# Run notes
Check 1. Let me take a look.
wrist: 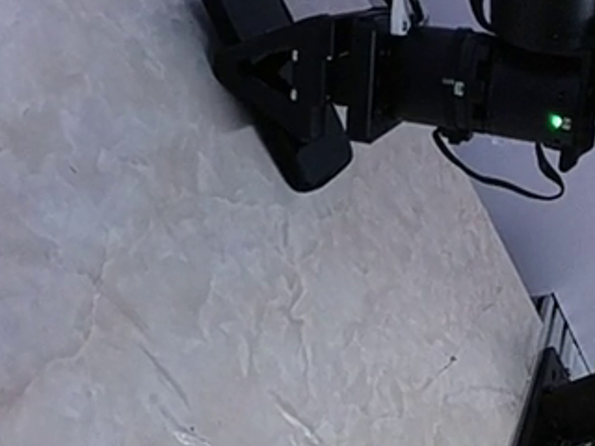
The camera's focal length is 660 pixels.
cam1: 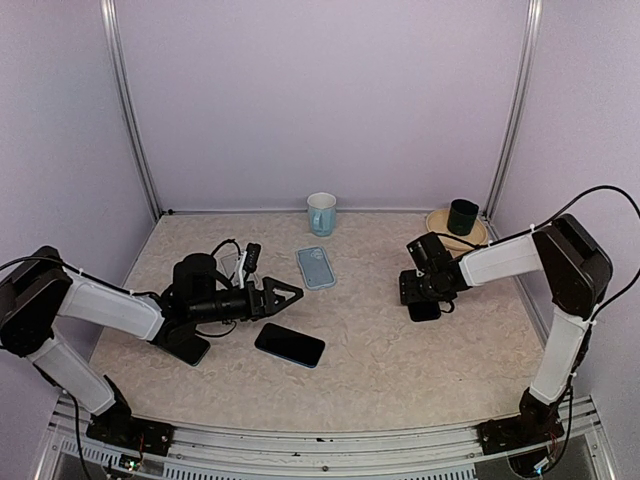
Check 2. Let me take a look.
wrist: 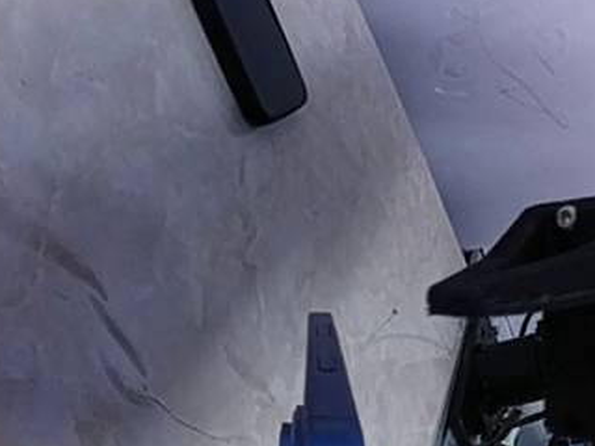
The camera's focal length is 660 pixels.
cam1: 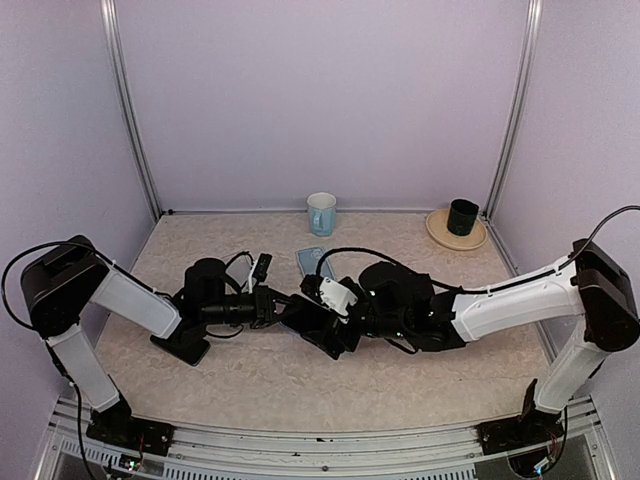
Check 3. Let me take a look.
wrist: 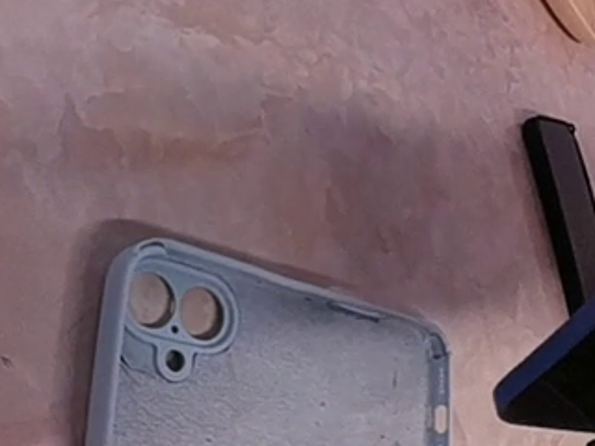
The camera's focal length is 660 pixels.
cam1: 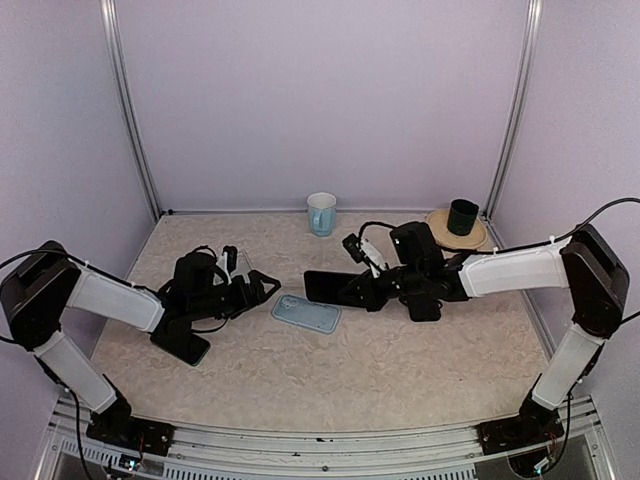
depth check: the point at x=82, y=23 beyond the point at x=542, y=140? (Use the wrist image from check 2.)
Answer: no
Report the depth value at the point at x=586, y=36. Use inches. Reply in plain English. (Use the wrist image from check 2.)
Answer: The z-distance from the camera to the point at x=586, y=36 is 25.1 inches.
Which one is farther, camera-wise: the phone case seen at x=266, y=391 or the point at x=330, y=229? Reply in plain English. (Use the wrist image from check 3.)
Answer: Between the phone case seen at x=266, y=391 and the point at x=330, y=229, the object deeper in the scene is the point at x=330, y=229.
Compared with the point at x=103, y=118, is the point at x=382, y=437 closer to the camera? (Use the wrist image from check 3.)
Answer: no
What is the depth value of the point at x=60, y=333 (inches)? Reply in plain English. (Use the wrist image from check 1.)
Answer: The range from the camera to the point at x=60, y=333 is 9.1 inches.
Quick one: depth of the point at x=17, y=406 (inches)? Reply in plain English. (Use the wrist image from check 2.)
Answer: The z-distance from the camera to the point at x=17, y=406 is 7.1 inches.
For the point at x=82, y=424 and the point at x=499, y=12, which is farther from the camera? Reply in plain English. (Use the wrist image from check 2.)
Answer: Of the point at x=82, y=424 and the point at x=499, y=12, the more remote from the camera is the point at x=499, y=12.
